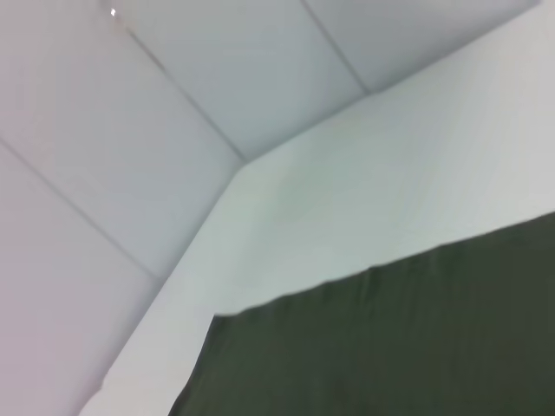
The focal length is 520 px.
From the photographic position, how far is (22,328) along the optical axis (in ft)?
2.721

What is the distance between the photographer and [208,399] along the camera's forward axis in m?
0.603

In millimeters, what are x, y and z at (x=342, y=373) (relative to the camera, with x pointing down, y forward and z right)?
(149, 483, 54)

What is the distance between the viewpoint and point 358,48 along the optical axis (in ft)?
3.015

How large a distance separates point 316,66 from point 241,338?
21.48 inches

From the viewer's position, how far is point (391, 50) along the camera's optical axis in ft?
2.950

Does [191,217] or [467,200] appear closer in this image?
[467,200]

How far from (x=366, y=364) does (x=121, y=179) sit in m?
0.686

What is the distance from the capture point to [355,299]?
55.0 cm

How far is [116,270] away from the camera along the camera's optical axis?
95.8cm

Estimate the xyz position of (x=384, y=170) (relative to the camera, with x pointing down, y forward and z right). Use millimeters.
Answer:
(-55, 718, 139)

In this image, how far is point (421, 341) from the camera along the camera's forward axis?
44.4 cm

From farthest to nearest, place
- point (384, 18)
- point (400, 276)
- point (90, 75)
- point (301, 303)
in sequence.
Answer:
point (90, 75)
point (384, 18)
point (301, 303)
point (400, 276)

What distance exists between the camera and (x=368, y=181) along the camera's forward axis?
72.6 centimetres

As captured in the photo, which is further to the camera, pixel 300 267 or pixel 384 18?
pixel 384 18

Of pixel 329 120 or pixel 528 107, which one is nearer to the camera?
pixel 528 107

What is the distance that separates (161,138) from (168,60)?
16.4 cm

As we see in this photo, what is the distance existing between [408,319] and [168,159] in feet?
2.399

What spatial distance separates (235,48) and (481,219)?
665 mm

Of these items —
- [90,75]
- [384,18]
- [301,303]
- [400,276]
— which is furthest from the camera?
[90,75]

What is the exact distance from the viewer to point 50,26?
0.972 m

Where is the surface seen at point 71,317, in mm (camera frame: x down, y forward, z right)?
(180, 885, -353)

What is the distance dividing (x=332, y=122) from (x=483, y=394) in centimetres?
70.6
